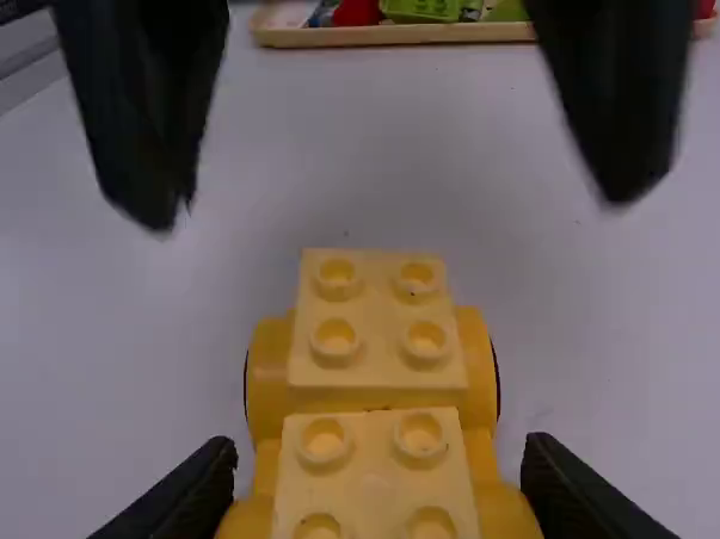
**Checking: how far is the car @ (x=376, y=476) from my camera right now (inches)? No need to be exact. Tell me briefly.**
Relative to the camera, the car @ (x=376, y=476) sits at a depth of 3in.

